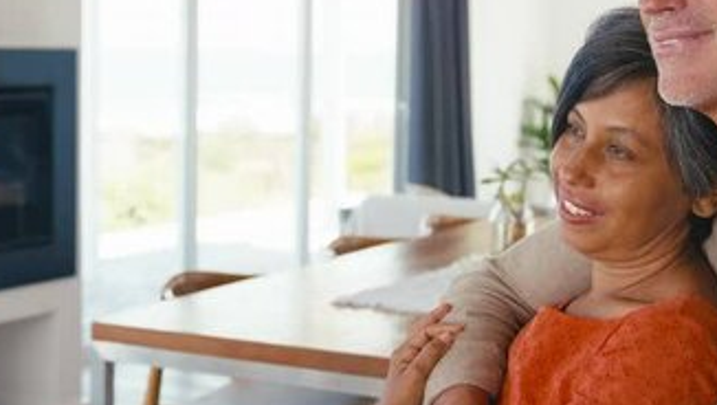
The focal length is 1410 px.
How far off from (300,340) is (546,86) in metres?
8.33

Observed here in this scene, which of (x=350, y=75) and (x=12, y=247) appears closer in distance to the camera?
(x=12, y=247)

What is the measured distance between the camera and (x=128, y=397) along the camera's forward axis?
18.9ft

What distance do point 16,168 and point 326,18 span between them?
3.45 meters

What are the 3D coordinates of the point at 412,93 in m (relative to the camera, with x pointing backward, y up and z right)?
(-8.70, 0.68, 0.33)

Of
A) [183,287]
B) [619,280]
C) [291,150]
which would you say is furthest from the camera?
[291,150]

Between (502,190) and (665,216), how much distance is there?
2.03 metres

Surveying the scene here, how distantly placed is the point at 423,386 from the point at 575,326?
241 mm

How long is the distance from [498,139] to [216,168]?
3.47 metres

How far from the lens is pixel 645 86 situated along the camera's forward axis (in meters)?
1.53

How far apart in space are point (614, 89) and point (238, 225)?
590cm

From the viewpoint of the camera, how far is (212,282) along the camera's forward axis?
3359 millimetres

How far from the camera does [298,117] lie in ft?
25.6

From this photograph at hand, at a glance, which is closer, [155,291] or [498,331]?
[498,331]

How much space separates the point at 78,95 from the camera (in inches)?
202

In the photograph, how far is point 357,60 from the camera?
8437mm

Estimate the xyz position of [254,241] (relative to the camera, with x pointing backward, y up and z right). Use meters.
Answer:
(-7.56, -0.21, -0.56)

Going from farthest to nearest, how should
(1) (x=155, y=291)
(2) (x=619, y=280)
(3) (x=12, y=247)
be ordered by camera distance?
(1) (x=155, y=291)
(3) (x=12, y=247)
(2) (x=619, y=280)

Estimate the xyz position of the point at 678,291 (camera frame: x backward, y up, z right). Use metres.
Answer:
(-1.54, -0.10, 0.35)

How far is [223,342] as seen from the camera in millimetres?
2605

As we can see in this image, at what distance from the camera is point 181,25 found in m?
6.67

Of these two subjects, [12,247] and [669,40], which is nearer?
[669,40]

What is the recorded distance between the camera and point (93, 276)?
6310mm
